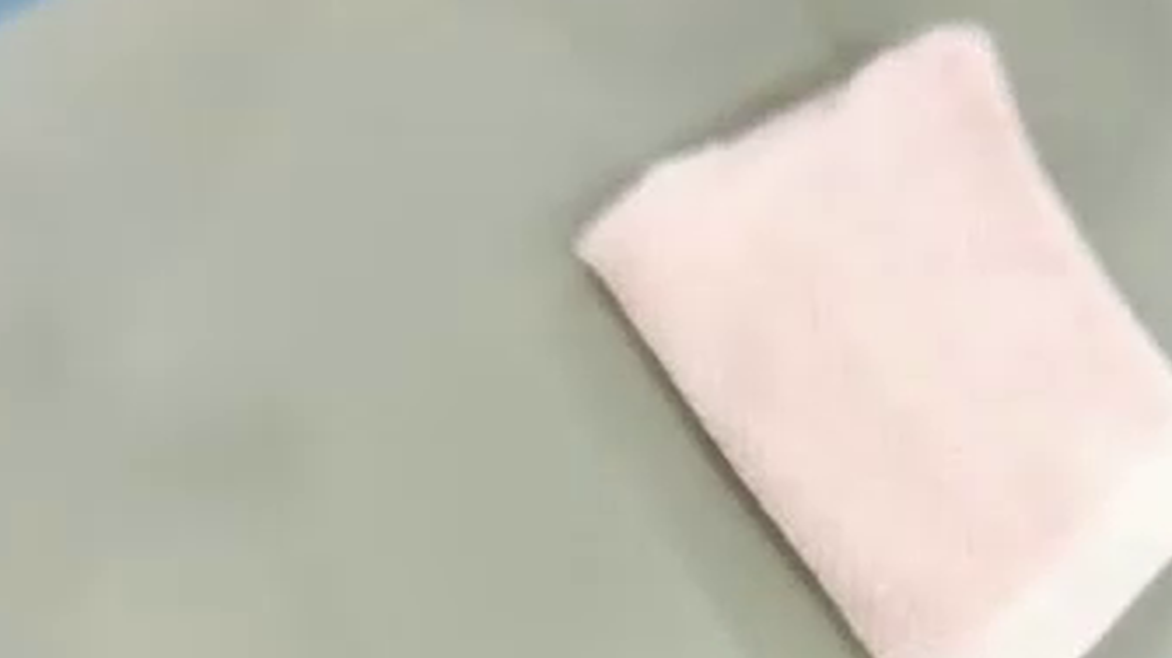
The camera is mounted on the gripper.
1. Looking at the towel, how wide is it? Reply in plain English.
The towel: about 24.8cm.
